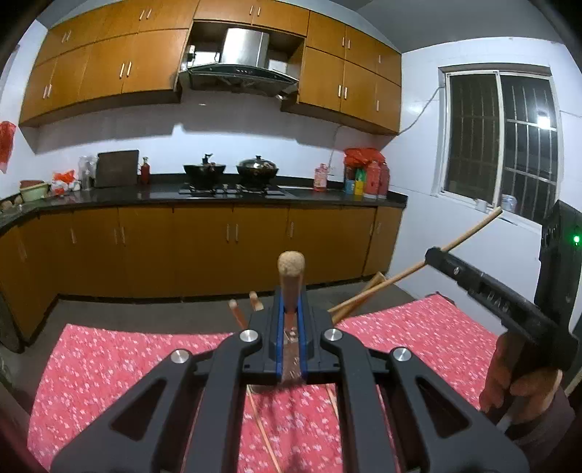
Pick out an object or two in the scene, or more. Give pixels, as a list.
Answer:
- window [502, 146]
- wooden chopstick [291, 280]

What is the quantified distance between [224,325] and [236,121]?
1.60 m

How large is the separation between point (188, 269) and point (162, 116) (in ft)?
4.17

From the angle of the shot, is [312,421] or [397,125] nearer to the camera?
[312,421]

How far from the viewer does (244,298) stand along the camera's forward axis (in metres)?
1.65

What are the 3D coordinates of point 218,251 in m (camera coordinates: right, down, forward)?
(-0.473, 0.094, 1.421)

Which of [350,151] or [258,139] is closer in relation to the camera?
[258,139]

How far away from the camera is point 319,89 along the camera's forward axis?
4.842ft

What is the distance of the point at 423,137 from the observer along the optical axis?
164.3 cm

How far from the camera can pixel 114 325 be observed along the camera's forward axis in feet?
3.45

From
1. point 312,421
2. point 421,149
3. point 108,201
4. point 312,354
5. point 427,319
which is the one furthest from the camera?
point 421,149

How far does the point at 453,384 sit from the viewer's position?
324mm

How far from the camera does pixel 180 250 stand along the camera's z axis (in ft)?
4.33

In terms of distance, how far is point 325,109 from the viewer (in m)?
1.59

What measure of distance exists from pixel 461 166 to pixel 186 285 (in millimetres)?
2404

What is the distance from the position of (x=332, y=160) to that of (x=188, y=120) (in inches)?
55.53

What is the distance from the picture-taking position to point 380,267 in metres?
2.09

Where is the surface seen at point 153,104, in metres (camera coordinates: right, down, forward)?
(-1.134, -1.102, 1.356)
